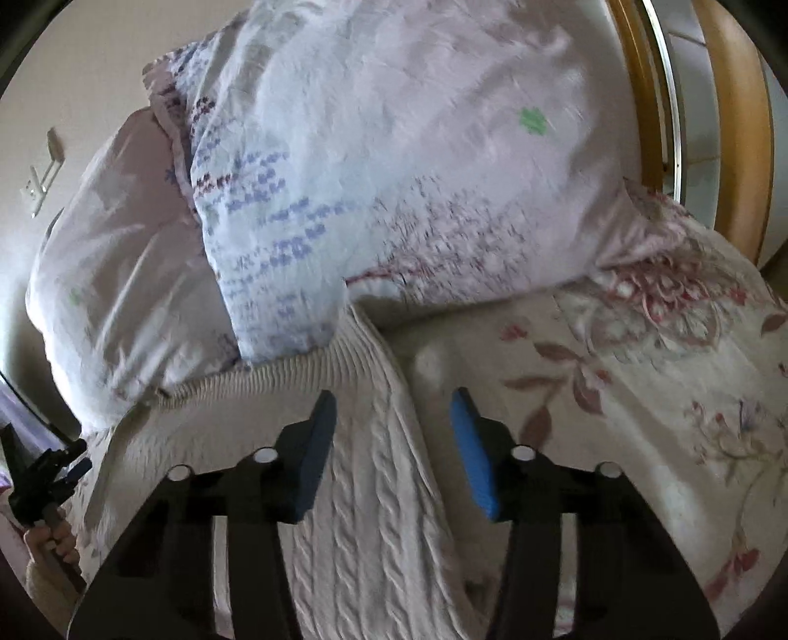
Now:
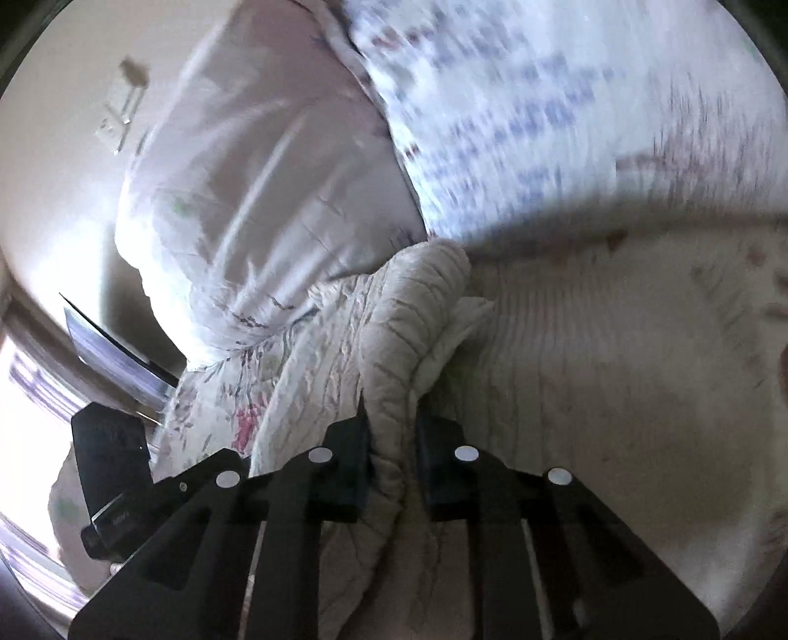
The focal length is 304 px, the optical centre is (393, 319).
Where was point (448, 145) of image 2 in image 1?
[236, 273]
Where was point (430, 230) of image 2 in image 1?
[236, 334]
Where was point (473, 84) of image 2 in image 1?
[248, 227]
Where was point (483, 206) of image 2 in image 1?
[259, 319]
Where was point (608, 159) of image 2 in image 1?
[339, 279]
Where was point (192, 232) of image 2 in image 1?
[82, 318]
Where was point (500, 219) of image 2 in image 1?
[270, 329]
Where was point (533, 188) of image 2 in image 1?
[287, 306]
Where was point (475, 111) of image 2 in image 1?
[250, 248]
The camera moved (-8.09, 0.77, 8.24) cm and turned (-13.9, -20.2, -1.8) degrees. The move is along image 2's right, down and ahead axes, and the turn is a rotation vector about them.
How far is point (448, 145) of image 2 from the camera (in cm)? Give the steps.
Match in image 1: (236, 273)
Lens distortion: too large to triangulate
Estimated depth ~ 16.6 cm
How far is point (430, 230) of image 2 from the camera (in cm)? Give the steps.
Match in image 1: (236, 334)
Lens distortion: too large to triangulate
Estimated depth ~ 22.3 cm
